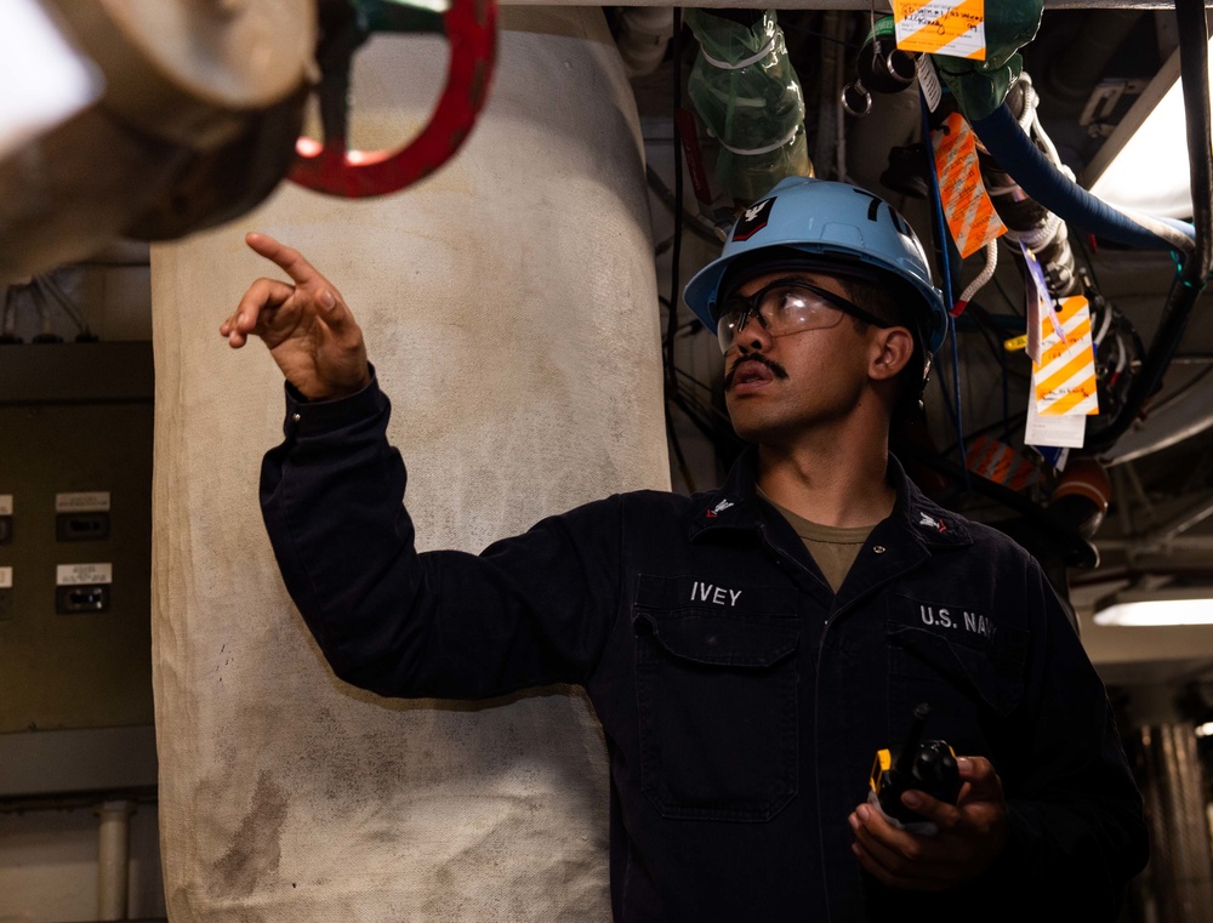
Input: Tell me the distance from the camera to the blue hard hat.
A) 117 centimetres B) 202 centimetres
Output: B) 202 centimetres
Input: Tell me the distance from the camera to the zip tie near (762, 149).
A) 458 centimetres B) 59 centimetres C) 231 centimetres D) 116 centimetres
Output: C) 231 centimetres
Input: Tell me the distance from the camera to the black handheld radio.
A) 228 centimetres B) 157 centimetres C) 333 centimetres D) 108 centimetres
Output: B) 157 centimetres
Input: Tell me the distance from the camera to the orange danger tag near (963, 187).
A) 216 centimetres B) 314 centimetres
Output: A) 216 centimetres
